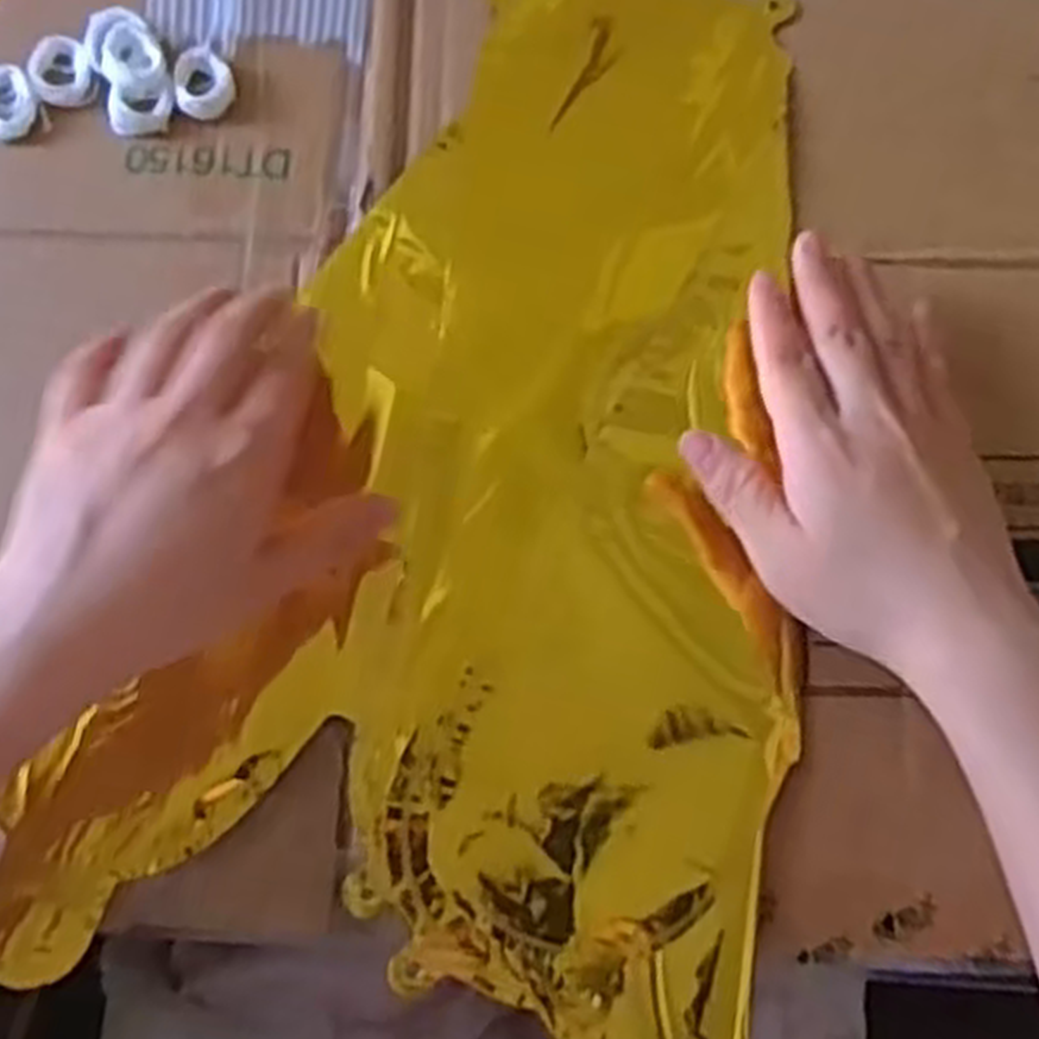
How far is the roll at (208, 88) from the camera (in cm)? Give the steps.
Opposite edges: (204, 44), (204, 122)
Real size ≈ 3.0 cm
Size in the image = 122 − 44 = 78 px
Focal length ≈ 1260 px
Distance = focal length × real size / size in the image = 1260 × 3.0 / 78 = 48.5 cm
